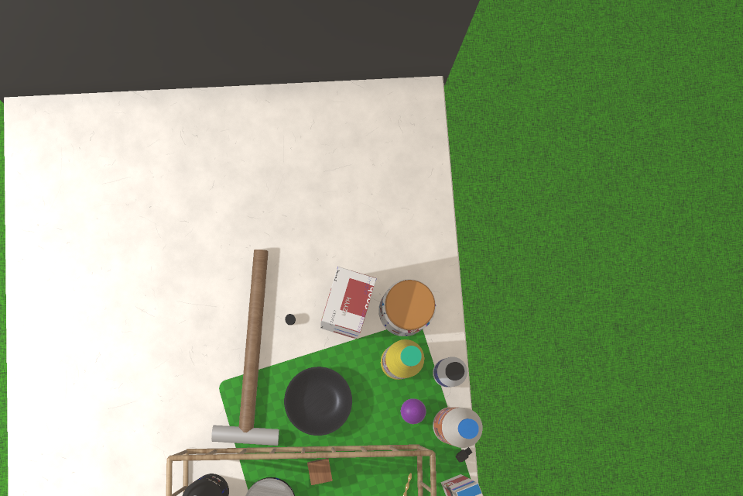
The distance from the camera to pixel x=474, y=239 comes out to 2.31 m.
The scene depth at the jar at x=407, y=308 is 1.52 m.
Pixel x=255, y=299 appears at a camera distance of 1.60 m.
The bottle at x=457, y=426 has a depth from the camera of 1.44 m.
Between pixel x=549, y=2 and pixel x=402, y=208, the one closer to the camera is pixel x=402, y=208.
The distance from the camera to the box at x=347, y=302 comes out to 1.47 m.
The depth of pixel x=101, y=242 is 1.62 m.
Relative to the camera, pixel x=256, y=144 sits at a depth of 1.67 m.
